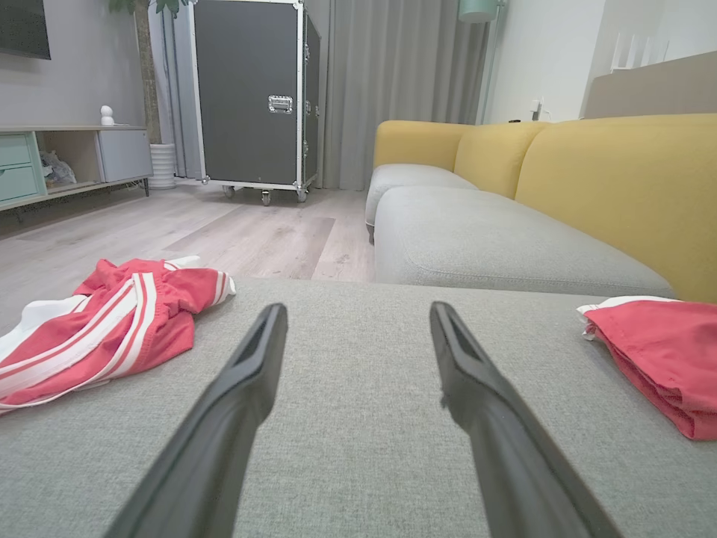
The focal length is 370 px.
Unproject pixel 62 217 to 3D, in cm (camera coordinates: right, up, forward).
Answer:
(-169.0, 29.4, 204.0)

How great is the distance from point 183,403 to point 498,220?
0.906 metres

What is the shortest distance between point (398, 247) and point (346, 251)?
1.002m

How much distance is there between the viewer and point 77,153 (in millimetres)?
2200

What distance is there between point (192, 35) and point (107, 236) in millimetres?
1425

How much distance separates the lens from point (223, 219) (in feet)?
7.357

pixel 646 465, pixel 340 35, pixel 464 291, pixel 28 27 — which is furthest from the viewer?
pixel 340 35

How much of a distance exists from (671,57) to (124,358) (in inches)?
86.05

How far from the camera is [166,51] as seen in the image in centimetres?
324.6

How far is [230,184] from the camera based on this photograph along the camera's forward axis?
266.3 centimetres

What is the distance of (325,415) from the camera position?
250mm

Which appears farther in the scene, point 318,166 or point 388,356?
point 318,166

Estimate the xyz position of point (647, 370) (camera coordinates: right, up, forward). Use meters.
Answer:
(0.225, -0.078, 0.274)

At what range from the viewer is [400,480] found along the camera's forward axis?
20.8 cm

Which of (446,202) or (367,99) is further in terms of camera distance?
(367,99)

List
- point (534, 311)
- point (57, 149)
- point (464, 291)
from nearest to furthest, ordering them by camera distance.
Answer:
point (534, 311), point (464, 291), point (57, 149)

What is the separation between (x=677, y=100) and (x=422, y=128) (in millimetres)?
1768

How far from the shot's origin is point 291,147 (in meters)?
2.563

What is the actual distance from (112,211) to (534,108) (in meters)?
2.672

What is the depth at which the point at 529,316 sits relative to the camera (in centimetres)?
41.0

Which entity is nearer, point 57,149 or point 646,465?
point 646,465

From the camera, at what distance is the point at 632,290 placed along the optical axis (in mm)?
691

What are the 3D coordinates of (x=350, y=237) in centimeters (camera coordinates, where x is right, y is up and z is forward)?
(-4.4, 17.9, 208.8)
